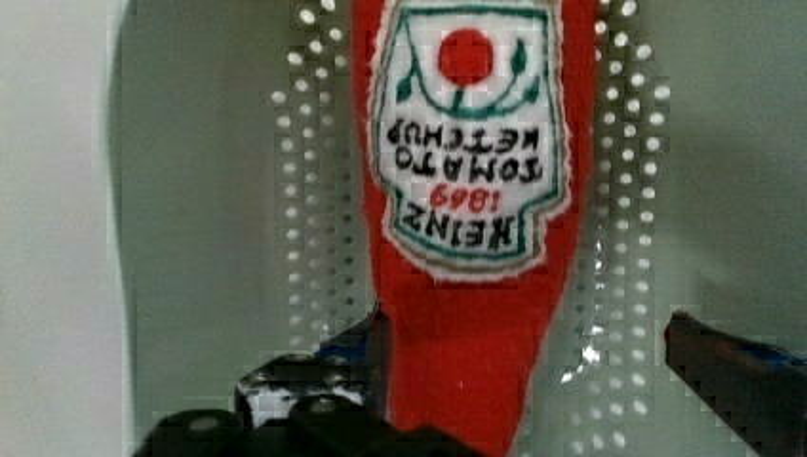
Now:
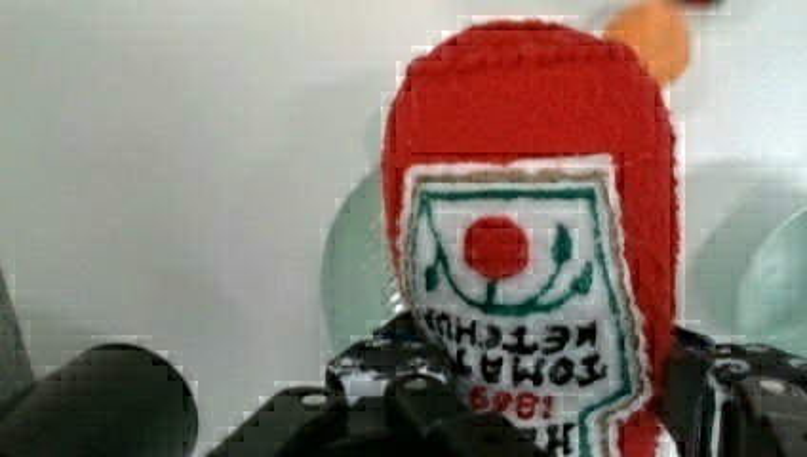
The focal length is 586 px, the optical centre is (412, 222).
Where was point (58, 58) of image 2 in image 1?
out of view
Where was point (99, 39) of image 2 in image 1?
out of view
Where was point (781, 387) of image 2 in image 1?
on the gripper
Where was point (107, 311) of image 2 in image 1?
out of view
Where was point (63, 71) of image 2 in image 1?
out of view
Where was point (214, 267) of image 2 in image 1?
out of view
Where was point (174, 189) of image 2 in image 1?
out of view
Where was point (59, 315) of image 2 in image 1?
out of view
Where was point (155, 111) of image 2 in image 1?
out of view
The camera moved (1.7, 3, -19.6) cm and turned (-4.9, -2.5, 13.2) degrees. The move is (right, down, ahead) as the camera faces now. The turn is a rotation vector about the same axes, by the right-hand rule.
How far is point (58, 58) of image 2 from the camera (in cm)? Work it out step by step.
Match in image 1: out of view, so can't triangulate
Estimated depth ≈ 36.6 cm
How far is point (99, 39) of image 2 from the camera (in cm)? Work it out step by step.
Match in image 1: out of view, so can't triangulate
Estimated depth ≈ 36.4 cm
